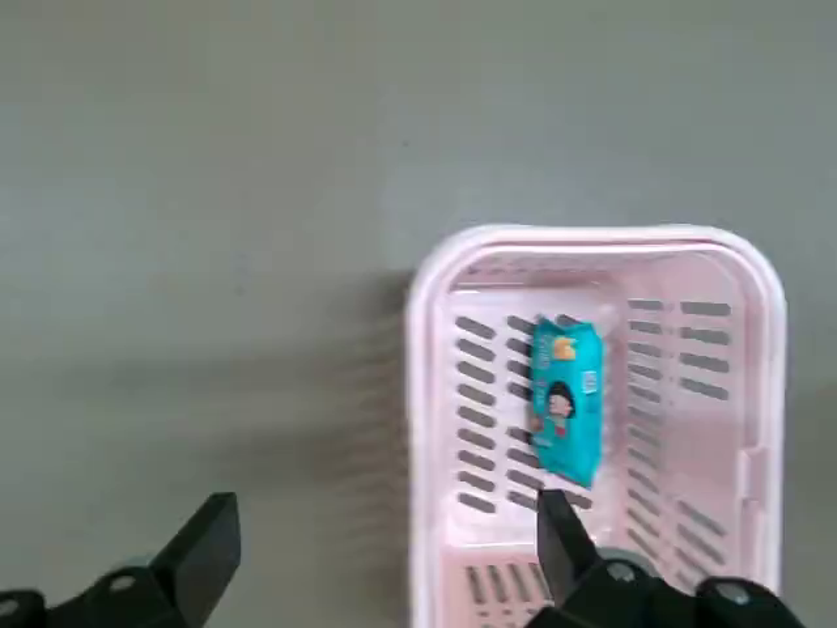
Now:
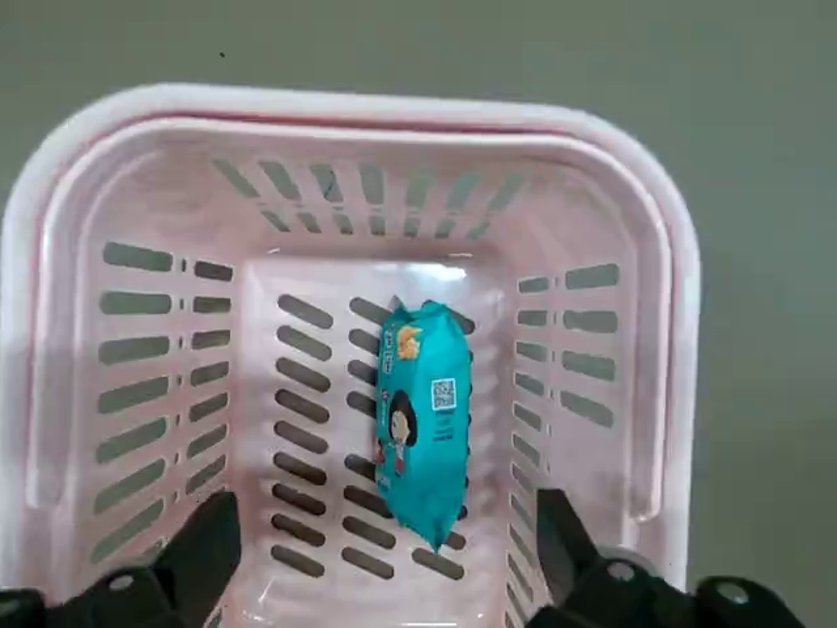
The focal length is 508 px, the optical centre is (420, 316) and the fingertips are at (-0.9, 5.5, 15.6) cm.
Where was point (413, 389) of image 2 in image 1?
[572, 380]
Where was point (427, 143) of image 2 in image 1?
[621, 252]
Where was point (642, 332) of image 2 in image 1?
[750, 347]
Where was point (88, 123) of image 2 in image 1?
[451, 251]
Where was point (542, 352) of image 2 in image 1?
[657, 351]
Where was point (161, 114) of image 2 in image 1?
[488, 244]
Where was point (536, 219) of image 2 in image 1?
[662, 271]
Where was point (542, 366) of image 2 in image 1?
[658, 361]
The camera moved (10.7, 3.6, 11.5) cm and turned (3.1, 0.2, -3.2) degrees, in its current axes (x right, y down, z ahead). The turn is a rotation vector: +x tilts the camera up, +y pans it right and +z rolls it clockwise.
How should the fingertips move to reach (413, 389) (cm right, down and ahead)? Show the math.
In image 1: (572, 380)
Lens distortion: small
Without the rotation = (572, 380) rotated by (-3.1, -0.2, 3.2) degrees = (567, 416)
Parallax in x = 567 - 413 = 154 px
Pixels from centre = 567 - 420 = 147 px
Depth = (focal length * move right - pixels from centre * move ahead) / parallax = (508 * 10.7 - 147 * 11.5) / 154 = (5435.6 - 1690.5) / 154 = 3745.1 / 154 = 24.3 cm
Right of the camera = (x - centre x) * depth / focal length = (413 - 420) * 24.3 / 508 = -0.3 cm
Down from the camera = (y - centre y) * depth / focal length = (389 - 316) * 24.3 / 508 = 3.5 cm
Offset = (right, down, depth) - fingertips = (-0.3, 3.5, 24.3) - (-0.9, 5.5, 15.6) = (0.6, -2.0, 8.7) cm
Is that point where the fingertips would close? no
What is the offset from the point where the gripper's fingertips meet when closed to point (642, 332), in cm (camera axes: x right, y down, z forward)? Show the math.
In image 1: (750, 347)
Lens distortion: small
Without the rotation = (750, 347) rotated by (-3.1, -0.2, 3.2) degrees = (746, 393)
Parallax in x = 746 - 642 = 104 px
Pixels from centre = 746 - 420 = 326 px
Depth = (focal length * move right - pixels from centre * move ahead) / parallax = (508 * 10.7 - 326 * 11.5) / 104 = (5435.6 - 3749) / 104 = 1686.6 / 104 = 16.2 cm
Right of the camera = (x - centre x) * depth / focal length = (642 - 420) * 16.2 / 508 = 7.1 cm
Down from the camera = (y - centre y) * depth / focal length = (332 - 316) * 16.2 / 508 = 0.5 cm
Offset = (right, down, depth) - fingertips = (7.1, 0.5, 16.2) - (-0.9, 5.5, 15.6) = (8.0, -5.0, 0.6) cm
Is that point where the fingertips would close? no
